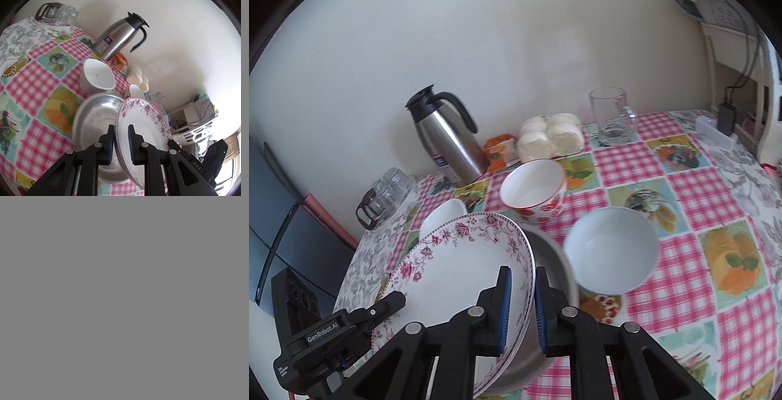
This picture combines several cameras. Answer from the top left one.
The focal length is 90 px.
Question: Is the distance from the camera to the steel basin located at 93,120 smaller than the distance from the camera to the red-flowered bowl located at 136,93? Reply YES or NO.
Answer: YES.

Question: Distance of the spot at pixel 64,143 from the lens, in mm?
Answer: 165 millimetres.

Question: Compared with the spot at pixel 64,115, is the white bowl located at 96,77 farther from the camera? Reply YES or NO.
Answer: YES.

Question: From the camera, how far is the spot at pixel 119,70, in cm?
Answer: 45.0 centimetres.

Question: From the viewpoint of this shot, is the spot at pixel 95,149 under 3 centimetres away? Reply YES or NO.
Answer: NO.

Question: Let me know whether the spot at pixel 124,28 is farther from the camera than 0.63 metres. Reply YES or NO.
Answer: NO.

